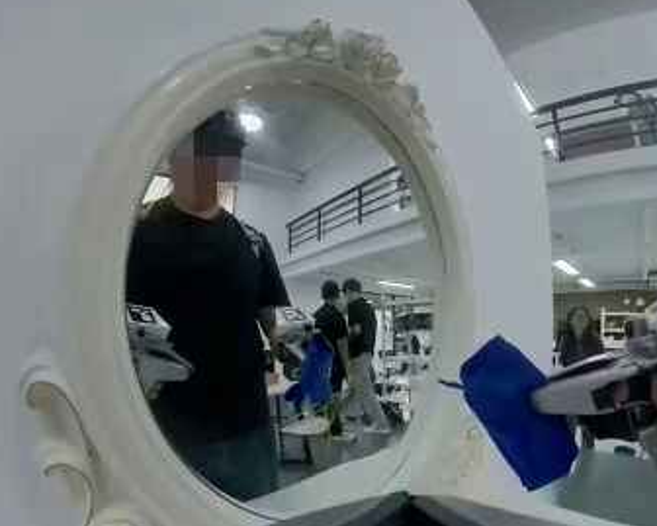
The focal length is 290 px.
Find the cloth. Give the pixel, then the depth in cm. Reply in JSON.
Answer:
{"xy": [517, 411], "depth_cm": 21.2}

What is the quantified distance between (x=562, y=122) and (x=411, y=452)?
3.86 meters

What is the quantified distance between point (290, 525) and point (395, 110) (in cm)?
49.3

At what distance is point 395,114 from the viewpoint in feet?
1.45

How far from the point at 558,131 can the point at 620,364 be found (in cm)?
370.0

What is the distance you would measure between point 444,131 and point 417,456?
0.58 metres

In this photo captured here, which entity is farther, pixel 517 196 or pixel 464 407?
pixel 517 196

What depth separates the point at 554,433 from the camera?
190mm

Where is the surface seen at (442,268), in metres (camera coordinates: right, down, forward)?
(0.198, 0.004, 0.498)

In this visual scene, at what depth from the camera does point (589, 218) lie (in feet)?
8.34

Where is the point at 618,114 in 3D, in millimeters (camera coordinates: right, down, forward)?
(2931, -1910, 2270)

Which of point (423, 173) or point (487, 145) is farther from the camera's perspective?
point (487, 145)

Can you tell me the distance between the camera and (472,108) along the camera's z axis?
0.64m

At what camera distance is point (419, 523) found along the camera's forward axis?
0.227ft

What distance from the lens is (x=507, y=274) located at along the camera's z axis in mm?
639

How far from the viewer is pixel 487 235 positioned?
589 mm

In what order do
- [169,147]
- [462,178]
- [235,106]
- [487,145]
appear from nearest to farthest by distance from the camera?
[169,147] → [235,106] → [462,178] → [487,145]

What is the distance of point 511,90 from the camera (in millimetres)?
941
